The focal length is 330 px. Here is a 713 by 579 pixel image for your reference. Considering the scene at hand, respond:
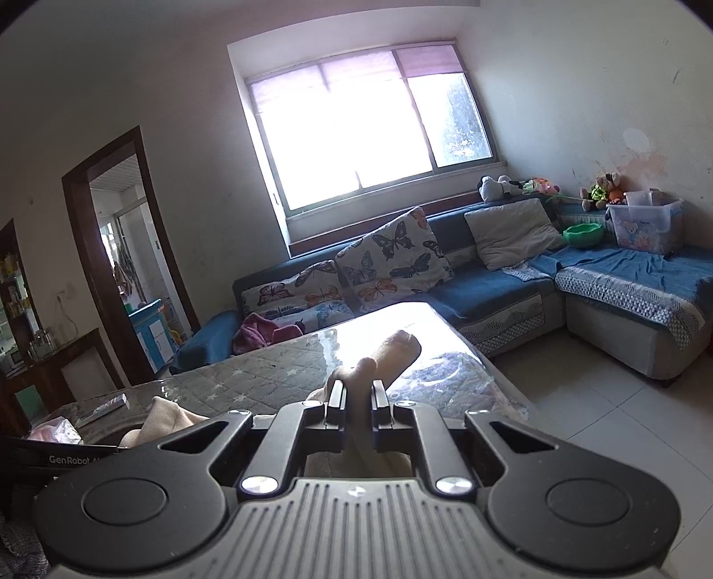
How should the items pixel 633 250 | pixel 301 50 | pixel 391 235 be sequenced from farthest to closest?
pixel 301 50 > pixel 391 235 > pixel 633 250

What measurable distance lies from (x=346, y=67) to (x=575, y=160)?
2.139 m

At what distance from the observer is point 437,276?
195.7 centimetres

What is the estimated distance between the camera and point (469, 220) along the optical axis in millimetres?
2042

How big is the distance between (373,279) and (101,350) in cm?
228.8

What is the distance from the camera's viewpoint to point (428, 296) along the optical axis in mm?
1801

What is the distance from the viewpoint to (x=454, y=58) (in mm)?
2483

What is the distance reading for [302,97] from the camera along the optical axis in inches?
100.07

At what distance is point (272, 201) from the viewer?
2129 mm

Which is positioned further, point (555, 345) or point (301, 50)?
point (301, 50)

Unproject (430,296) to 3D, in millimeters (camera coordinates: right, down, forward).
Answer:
(398, -66, 1787)

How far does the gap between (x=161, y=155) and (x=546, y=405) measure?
2.718m

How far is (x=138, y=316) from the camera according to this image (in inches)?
108.78

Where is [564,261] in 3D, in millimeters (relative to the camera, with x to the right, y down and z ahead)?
(1111, -253, 1520)

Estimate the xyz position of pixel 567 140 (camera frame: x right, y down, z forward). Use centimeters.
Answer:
(150.6, -120.7, 178.9)

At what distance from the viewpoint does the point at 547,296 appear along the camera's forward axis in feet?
4.829

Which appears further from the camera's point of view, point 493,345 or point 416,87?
point 416,87

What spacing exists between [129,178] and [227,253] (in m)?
2.738

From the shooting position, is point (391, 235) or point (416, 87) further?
point (416, 87)

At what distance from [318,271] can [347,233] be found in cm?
64.3

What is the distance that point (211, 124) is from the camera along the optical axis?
1.877 metres

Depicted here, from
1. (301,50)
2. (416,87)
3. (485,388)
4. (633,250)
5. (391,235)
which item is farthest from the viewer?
(416,87)

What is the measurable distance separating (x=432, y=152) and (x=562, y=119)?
1301 millimetres
